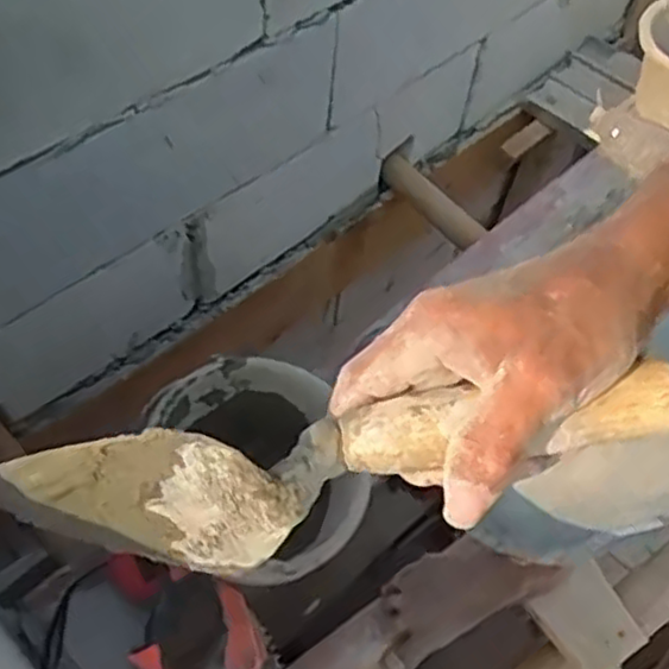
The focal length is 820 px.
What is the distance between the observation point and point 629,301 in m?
0.302

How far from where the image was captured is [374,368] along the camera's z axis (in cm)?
32.1

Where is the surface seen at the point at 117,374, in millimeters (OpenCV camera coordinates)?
(-324, 60, 1211)

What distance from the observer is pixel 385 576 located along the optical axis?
0.934 m

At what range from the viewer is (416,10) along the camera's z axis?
1.160m

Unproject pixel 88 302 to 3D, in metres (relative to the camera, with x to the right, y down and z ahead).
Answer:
(-0.318, -0.041, 1.051)

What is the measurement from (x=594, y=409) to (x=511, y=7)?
3.992 feet

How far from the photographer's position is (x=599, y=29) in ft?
5.704

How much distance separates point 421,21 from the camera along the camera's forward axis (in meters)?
1.194

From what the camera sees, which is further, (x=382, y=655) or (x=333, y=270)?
(x=333, y=270)

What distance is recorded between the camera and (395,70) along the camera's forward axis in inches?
48.45

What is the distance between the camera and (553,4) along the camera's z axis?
1.461 m

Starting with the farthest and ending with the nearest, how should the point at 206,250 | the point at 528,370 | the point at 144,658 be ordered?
1. the point at 206,250
2. the point at 144,658
3. the point at 528,370

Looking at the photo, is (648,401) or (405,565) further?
(405,565)

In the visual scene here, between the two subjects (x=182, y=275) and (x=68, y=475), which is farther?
(x=182, y=275)

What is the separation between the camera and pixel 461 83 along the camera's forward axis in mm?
1401

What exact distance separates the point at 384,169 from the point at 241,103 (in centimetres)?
45.6

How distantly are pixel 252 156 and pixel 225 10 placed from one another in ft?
0.751

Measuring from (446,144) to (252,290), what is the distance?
1.546 feet

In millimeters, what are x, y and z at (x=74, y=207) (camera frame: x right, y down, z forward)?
(-294, -144, 919)

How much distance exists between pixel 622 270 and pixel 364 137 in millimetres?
1023

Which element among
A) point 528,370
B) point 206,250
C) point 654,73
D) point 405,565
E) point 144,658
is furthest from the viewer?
point 654,73

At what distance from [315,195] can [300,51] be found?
0.295 metres
